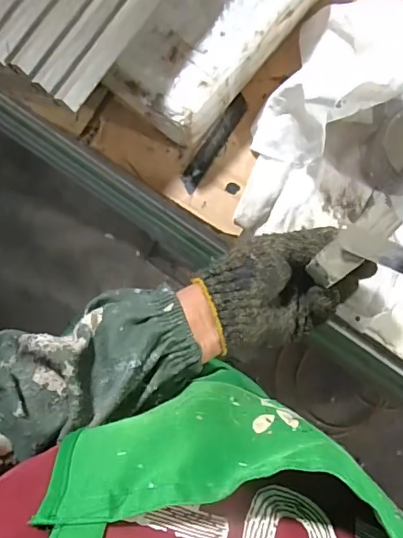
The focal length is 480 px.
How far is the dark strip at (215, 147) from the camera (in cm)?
42.5
